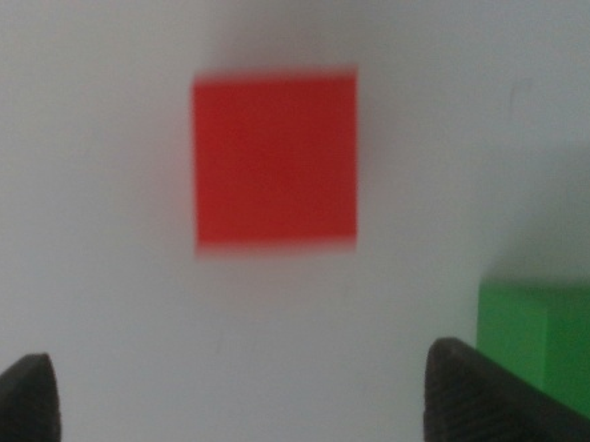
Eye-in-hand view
From the wrist camera view, how far is the red cube at pixel [275, 119] from the fingertips, in centimeters? 8.8 cm
Is the gripper going to be short of the green cube at pixel [565, 333] even after moving 3 cm in the direction it points? Return a boolean. true
distance left right from fingers to the green cube at pixel [565, 333], in centimeters? 10.2 cm right
